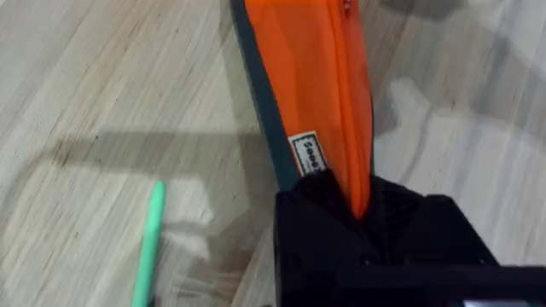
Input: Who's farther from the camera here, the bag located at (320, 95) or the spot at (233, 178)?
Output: the spot at (233, 178)
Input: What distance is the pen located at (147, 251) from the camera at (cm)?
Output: 21.3 cm
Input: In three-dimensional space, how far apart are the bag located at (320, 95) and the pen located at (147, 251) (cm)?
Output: 15.5 cm
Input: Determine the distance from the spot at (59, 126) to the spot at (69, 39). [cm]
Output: 6.1 cm
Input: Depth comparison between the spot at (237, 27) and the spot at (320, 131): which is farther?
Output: the spot at (237, 27)
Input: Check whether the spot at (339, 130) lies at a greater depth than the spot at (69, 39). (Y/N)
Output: N
